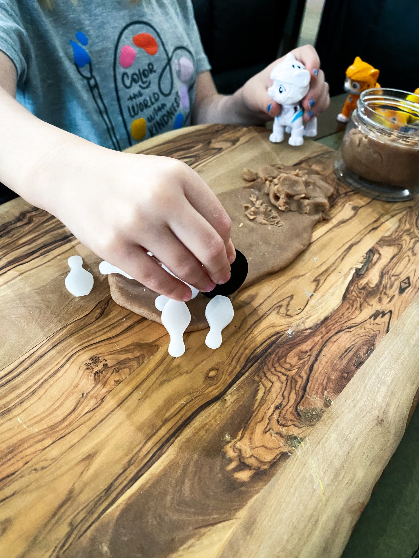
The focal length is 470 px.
Along the camera's viewing axis, the brown play dough at <252, 231> is 297mm out.
Measured from the camera, the black acrylic disc at <233, 279> is 254mm away.
The estimated width of the orange toy figurine at <357, 85> is 32mm.
The overall length of the orange toy figurine at <357, 85> works out to 59mm.
